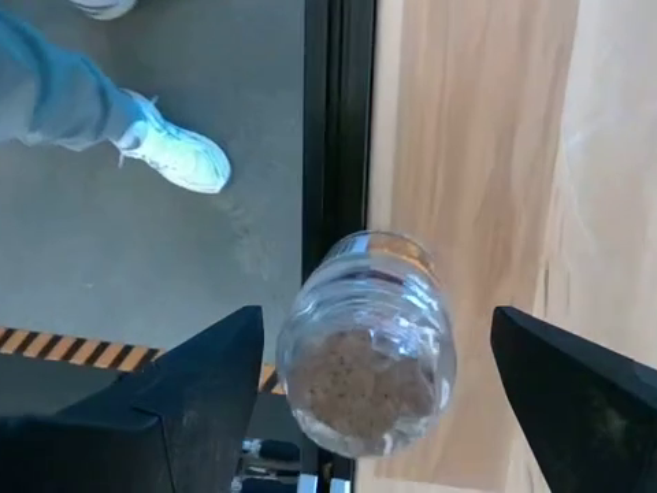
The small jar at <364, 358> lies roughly 0.026 meters from the fingertips.
